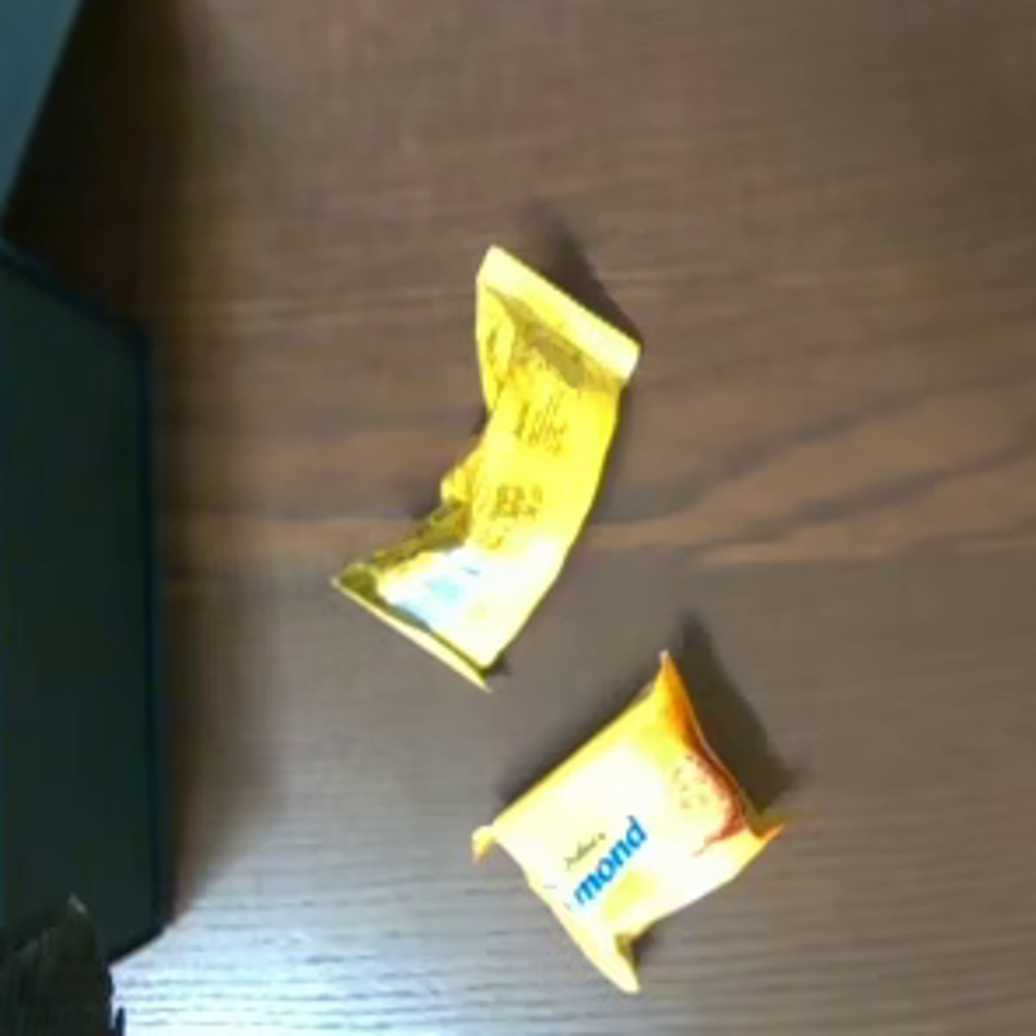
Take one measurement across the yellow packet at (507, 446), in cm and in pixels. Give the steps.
Real size ≈ 10.6 cm
Edge pixels: (418, 641), (575, 301)
Size in the image = √((575 − 418)² + (641 − 301)²) = 374 px
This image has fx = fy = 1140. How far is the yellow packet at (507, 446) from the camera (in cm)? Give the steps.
Distance = focal length × real size ÷ size in the image = 1140 × 10.6 ÷ 374 = 32.3 cm
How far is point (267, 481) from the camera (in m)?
0.341
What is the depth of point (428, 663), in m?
0.335
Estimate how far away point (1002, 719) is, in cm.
33.0
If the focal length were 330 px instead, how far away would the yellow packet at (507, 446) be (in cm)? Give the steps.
Distance = focal length × real size ÷ size in the image = 330 × 10.6 ÷ 374 = 9.4 cm
